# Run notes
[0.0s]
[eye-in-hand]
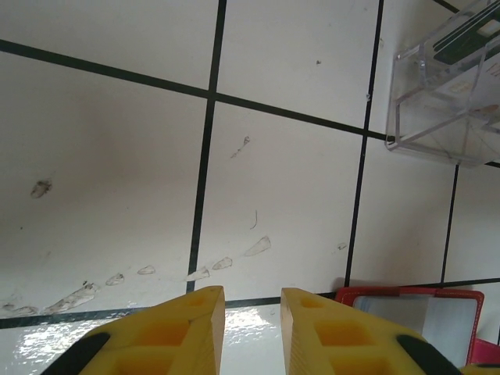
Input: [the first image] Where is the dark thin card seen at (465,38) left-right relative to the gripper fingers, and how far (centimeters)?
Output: right by 12.2 cm
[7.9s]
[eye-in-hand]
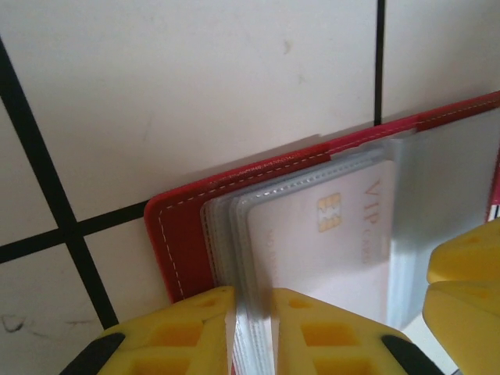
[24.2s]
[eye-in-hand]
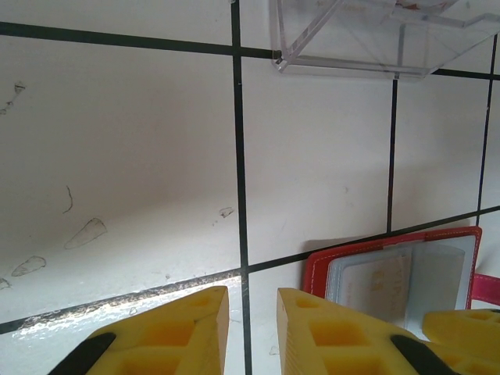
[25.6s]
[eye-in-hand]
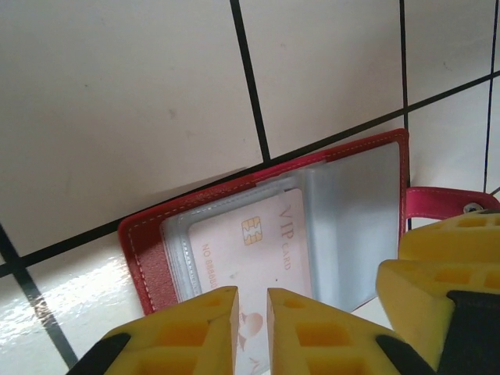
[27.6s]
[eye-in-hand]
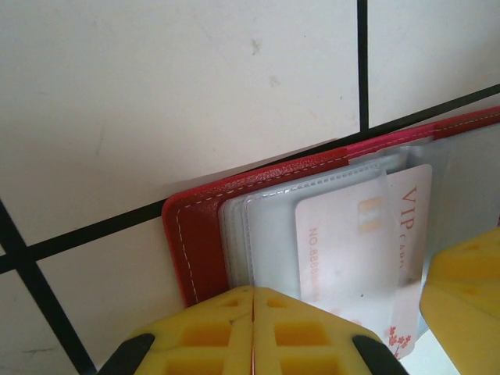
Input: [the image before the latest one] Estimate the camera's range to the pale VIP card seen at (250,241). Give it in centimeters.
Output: 13.3 cm
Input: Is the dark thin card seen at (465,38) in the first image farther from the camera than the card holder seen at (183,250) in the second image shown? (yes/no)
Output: yes
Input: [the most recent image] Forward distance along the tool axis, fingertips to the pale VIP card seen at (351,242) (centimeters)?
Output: 1.3 cm
